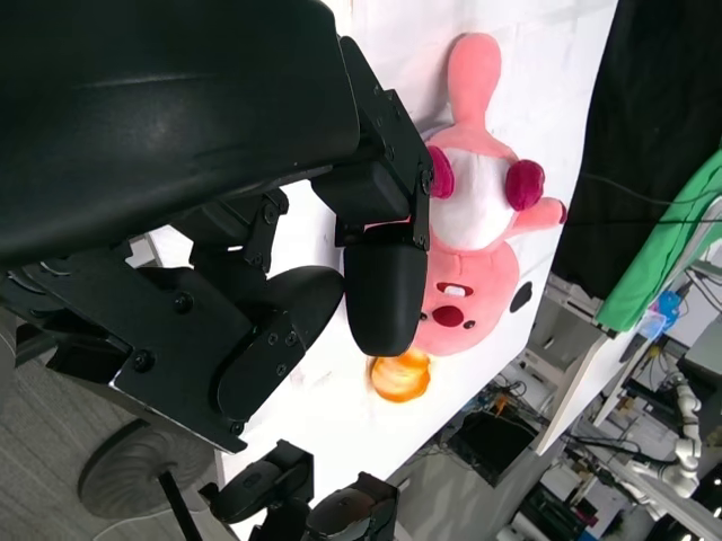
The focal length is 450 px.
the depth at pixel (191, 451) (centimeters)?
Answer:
132
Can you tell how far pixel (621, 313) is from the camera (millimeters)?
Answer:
978
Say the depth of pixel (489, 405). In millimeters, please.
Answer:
2542
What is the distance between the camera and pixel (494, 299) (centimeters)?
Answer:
35
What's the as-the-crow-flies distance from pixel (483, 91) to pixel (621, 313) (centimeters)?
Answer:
84
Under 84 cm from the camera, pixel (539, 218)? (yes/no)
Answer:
Yes.
